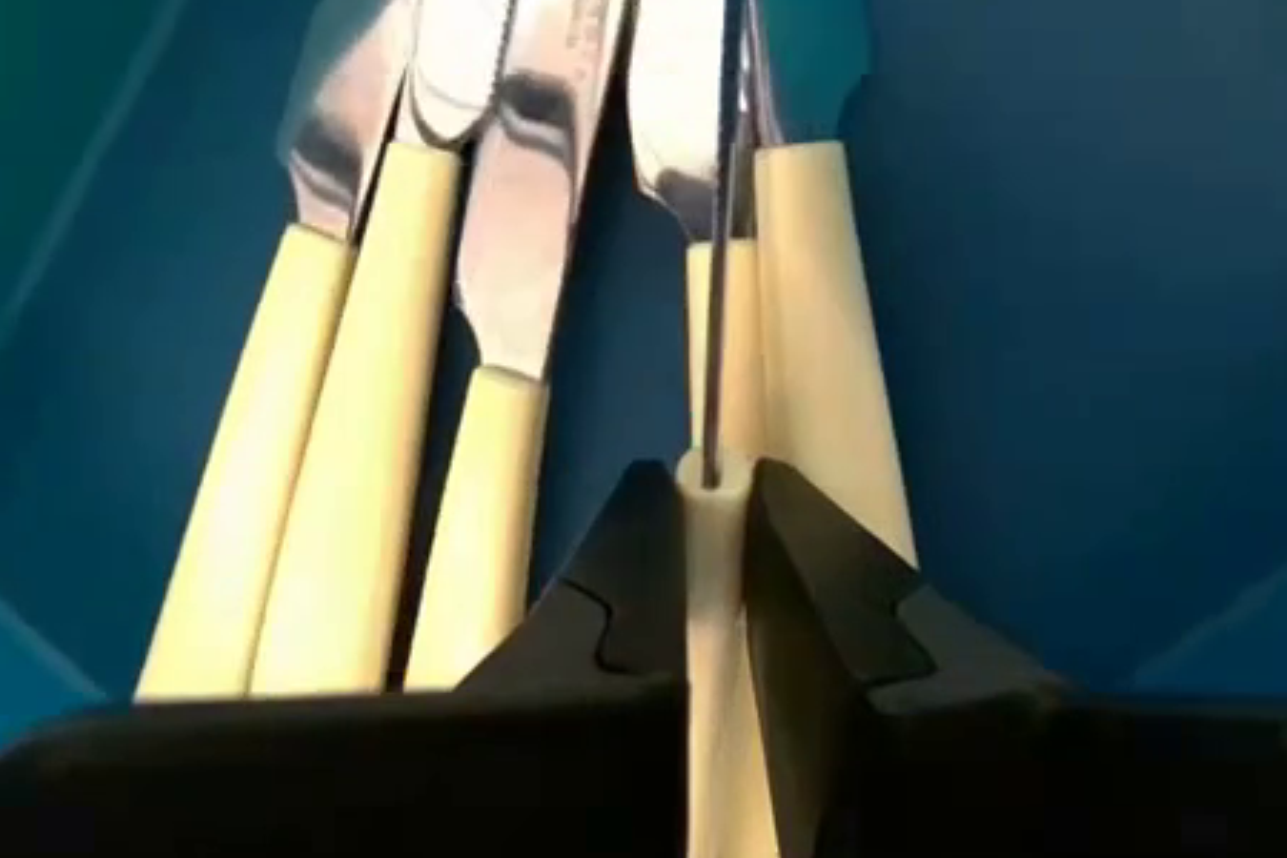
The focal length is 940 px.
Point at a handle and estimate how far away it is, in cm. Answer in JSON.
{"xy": [336, 584], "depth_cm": 13.4}
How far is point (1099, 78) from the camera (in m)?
0.114
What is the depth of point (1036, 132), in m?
0.117
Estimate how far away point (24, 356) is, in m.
0.166
